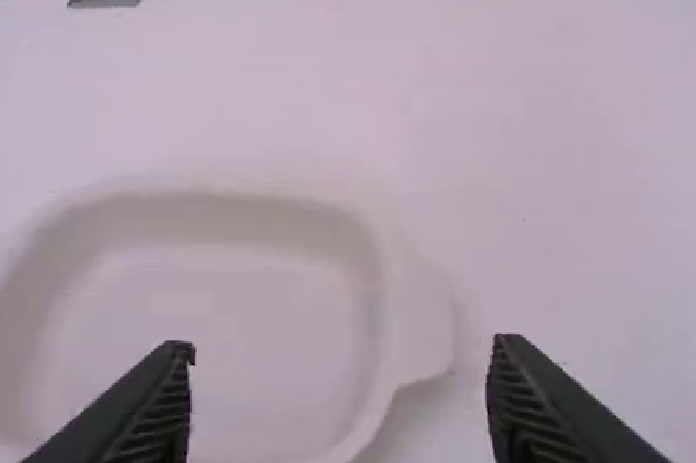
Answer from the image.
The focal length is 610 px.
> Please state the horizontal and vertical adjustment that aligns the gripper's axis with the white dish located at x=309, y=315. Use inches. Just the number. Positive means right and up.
-0.7, -5.3
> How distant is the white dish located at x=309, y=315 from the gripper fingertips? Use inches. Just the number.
8.5
